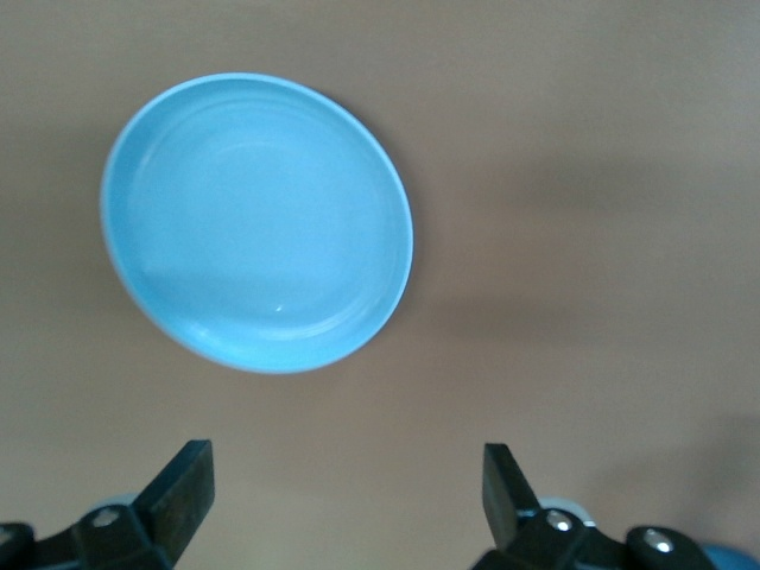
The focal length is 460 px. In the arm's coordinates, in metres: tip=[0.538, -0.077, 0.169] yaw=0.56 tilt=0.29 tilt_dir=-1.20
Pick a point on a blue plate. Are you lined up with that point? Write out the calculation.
Blue plate: at (257, 220)
Spot straight below the gripper: (377, 278)
Offset right in the picture: about -0.082 m
Offset up in the picture: about 0.039 m
Picture right, in the arm's axes = (cos(yaw), sin(yaw)) = (cos(0.56), sin(0.56)) = (0.847, 0.531)
Picture up, in the arm's axes = (-sin(yaw), cos(yaw)) = (-0.531, 0.847)
Move = offset right * picture right + offset up * picture up = -0.082 * (0.847, 0.531) + 0.039 * (-0.531, 0.847) = (-0.090, -0.011) m
Goal = tip + move = (0.538, -0.077) + (-0.090, -0.011) = (0.448, -0.088) m
Distance to move = sqrt((-0.090)^2 + (-0.011)^2) = 0.091 m
Lined up (within 0.02 m)? 0.091 >= 0.02, so no
